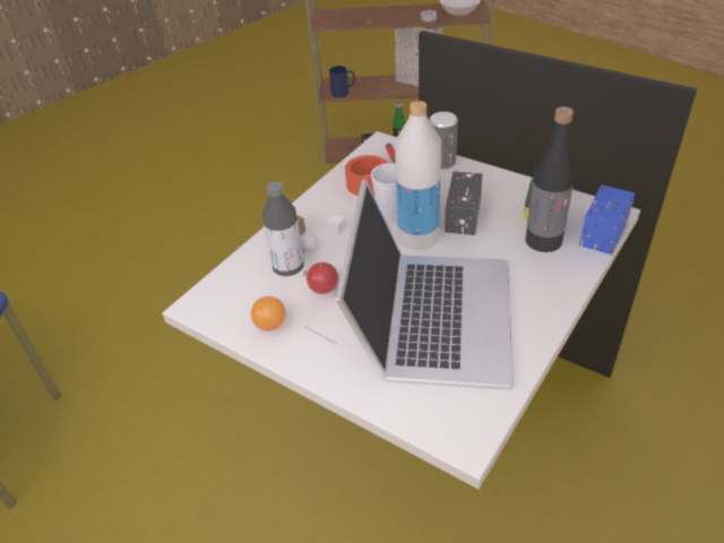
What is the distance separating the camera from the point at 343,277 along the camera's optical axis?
3.536 feet

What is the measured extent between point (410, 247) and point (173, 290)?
4.675 feet

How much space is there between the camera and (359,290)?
1124 mm

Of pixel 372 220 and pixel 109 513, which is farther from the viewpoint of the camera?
pixel 109 513

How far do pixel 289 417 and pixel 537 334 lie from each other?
1097 mm

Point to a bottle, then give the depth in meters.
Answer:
[282, 232], 1.303 meters

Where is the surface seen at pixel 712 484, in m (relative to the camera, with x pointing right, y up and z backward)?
(0.964, -0.587, -1.873)

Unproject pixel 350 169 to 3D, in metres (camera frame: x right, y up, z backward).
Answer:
(-0.027, 0.236, -1.568)

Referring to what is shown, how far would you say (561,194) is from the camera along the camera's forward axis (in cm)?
129.2

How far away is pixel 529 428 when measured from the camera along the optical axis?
204.0 centimetres

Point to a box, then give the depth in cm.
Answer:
(463, 203), 141.3 cm

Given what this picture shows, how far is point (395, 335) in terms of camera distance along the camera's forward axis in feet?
4.031

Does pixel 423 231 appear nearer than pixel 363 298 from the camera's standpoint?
No

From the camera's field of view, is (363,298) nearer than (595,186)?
Yes

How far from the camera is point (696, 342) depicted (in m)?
2.250

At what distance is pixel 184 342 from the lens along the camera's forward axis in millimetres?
2378

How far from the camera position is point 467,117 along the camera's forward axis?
1875 millimetres

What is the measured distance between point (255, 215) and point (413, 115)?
174.5cm

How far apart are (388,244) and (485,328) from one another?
249mm

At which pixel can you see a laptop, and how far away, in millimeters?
[424, 309], 1271 millimeters
